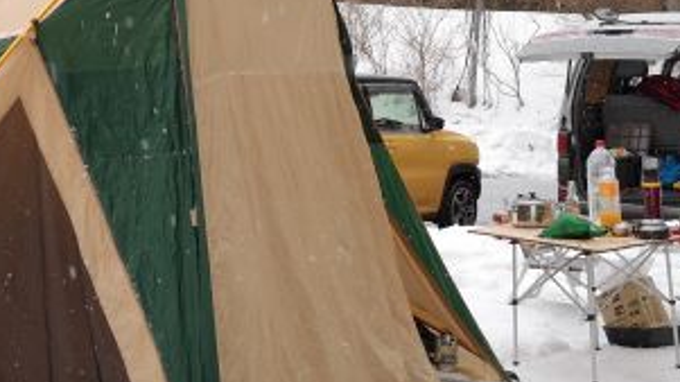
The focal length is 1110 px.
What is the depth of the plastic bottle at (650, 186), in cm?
662.5
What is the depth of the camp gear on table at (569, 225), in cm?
585.5
